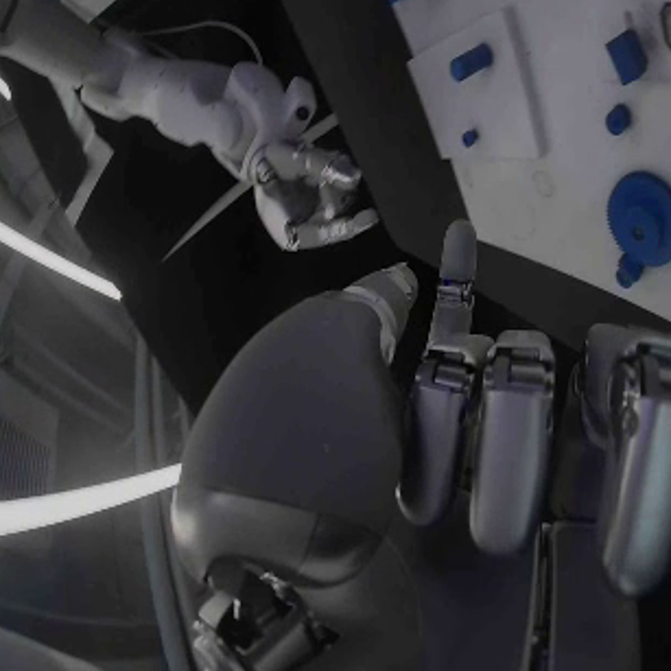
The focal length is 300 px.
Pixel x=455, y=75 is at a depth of 0.180 metres.
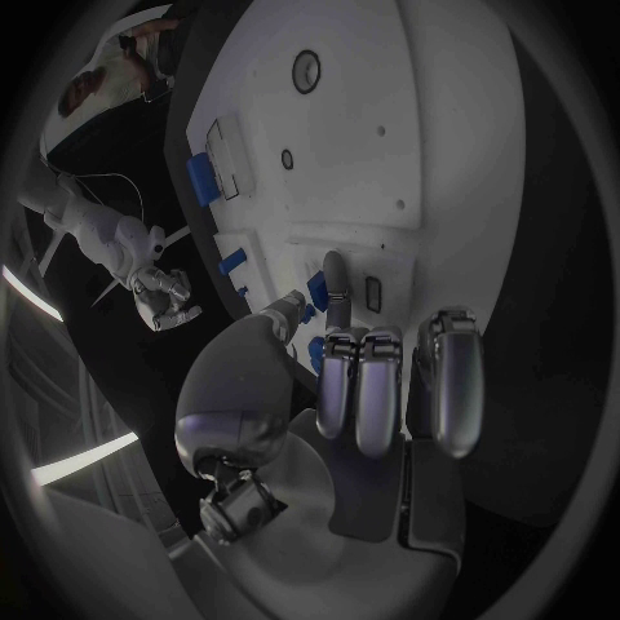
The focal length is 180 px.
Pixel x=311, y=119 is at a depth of 0.080 metres.
